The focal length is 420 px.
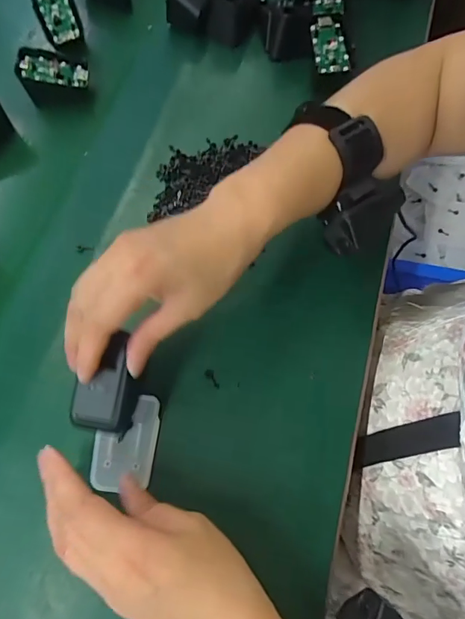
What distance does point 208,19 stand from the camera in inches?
17.66

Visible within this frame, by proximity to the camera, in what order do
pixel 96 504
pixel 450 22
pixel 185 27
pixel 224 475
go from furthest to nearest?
1. pixel 450 22
2. pixel 185 27
3. pixel 224 475
4. pixel 96 504

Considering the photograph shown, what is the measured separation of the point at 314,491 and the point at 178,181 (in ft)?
0.953

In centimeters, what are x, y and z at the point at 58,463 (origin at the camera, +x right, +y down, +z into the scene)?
(-10.1, 9.0, 23.8)

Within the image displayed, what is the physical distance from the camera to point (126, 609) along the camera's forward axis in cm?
21.9

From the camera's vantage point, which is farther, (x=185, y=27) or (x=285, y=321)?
(x=185, y=27)

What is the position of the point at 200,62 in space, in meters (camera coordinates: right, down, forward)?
(-0.035, -0.267, 0.459)

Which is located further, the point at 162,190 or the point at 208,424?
the point at 162,190

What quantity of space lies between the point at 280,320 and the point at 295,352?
0.092ft

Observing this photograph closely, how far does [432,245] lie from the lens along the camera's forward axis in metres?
0.670

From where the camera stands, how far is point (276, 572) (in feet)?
0.901

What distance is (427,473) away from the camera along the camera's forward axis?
30.4cm

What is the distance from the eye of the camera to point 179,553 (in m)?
0.214

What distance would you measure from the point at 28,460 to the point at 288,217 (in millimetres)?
254

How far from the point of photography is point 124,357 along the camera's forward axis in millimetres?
267

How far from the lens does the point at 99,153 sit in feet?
1.378

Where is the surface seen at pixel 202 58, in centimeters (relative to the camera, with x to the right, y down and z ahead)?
(-3.3, -27.0, 45.9)

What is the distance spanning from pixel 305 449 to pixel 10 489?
217 mm

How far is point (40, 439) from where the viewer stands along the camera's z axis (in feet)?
1.009

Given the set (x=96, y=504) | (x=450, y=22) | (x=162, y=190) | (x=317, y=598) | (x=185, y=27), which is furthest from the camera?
(x=450, y=22)

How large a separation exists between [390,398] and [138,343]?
0.686ft

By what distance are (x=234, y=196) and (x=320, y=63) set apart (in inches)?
9.72

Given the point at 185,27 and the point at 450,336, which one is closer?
the point at 450,336
